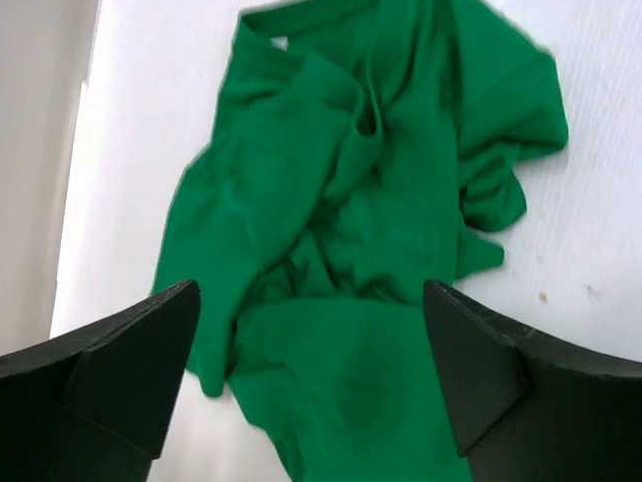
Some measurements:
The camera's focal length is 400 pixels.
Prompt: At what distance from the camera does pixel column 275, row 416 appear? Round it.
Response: 0.30 m

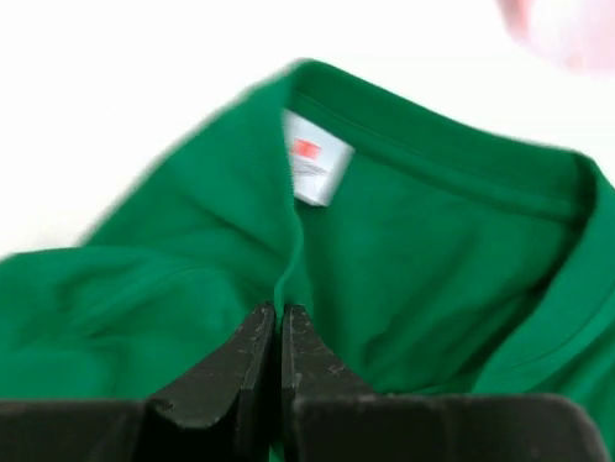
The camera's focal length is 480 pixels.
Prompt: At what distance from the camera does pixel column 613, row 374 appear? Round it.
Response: 0.17 m

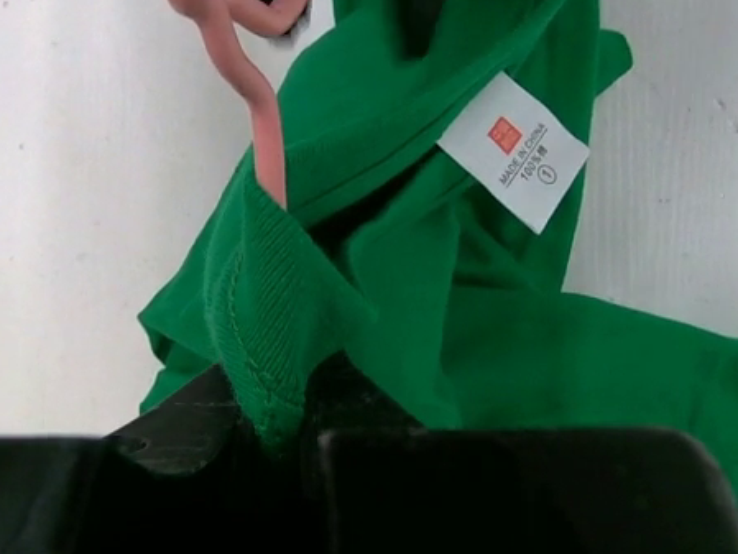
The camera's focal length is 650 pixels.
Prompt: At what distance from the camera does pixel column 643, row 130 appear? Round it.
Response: 0.27 m

